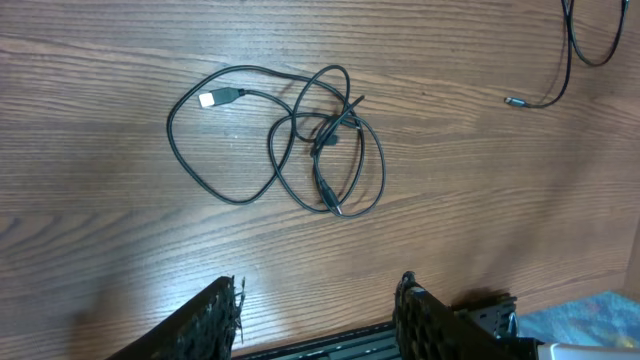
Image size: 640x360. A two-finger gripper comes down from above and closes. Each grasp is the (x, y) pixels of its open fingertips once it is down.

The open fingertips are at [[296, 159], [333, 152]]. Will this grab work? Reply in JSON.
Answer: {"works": true}

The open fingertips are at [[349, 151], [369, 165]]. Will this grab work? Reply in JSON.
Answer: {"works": true}

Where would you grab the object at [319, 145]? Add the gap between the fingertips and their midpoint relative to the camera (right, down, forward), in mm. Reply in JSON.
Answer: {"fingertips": [[304, 183], [326, 164]], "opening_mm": 37, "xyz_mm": [-7, -9, 403]}

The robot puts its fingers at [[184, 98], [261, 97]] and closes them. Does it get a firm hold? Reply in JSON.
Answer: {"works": true}

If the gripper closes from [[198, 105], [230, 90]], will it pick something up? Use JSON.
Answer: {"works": false, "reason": "finger_hits_object"}

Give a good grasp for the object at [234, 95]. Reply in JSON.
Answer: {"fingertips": [[219, 77], [229, 114]]}

